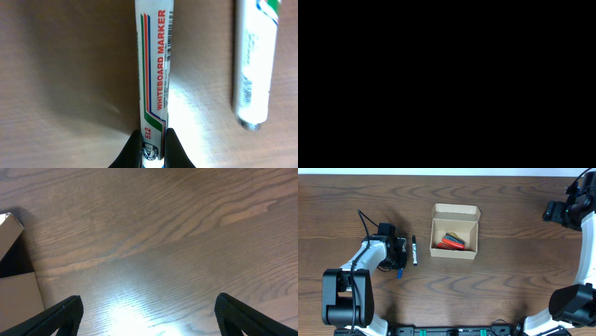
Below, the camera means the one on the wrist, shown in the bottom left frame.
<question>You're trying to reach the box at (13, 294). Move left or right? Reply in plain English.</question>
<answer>To line up with the box at (13, 294), the gripper must shift left.</answer>
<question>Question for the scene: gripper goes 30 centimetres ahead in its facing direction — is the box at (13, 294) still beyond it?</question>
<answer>no</answer>
